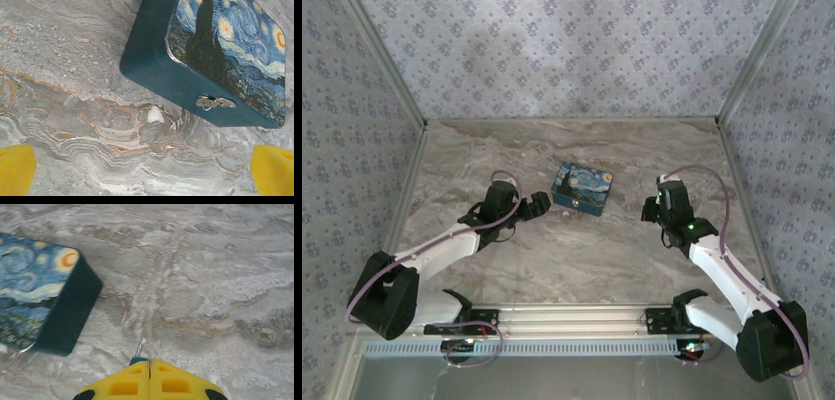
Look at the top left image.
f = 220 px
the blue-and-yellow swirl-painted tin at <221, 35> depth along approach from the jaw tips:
0.124 m
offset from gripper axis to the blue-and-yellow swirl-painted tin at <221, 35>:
right: 0.070 m / up: 0.019 m
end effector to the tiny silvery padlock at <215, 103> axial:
0.106 m
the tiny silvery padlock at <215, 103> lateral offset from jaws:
right: 0.069 m
